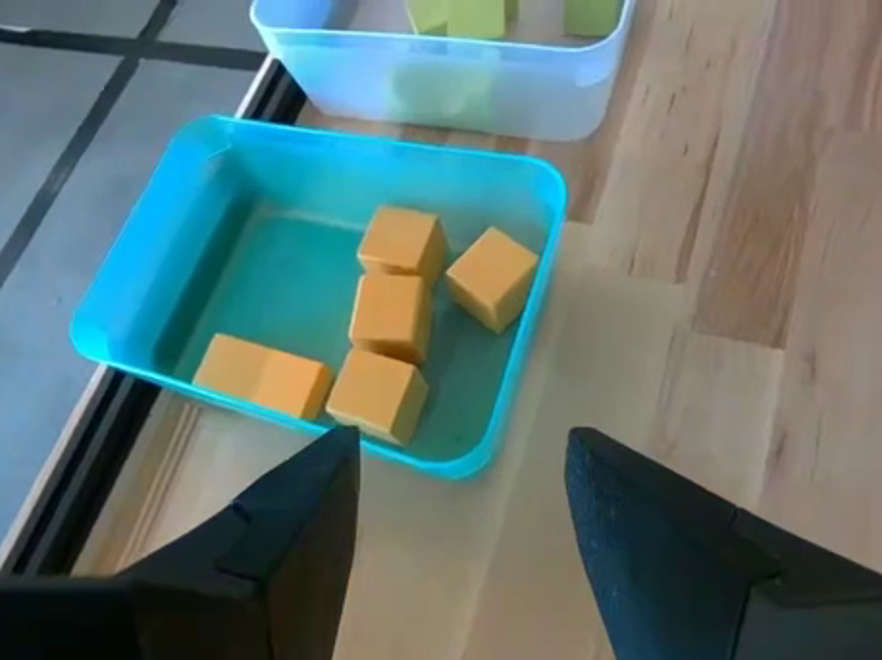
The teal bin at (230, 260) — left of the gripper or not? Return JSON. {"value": true}
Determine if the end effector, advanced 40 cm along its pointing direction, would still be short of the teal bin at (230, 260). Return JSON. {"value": false}
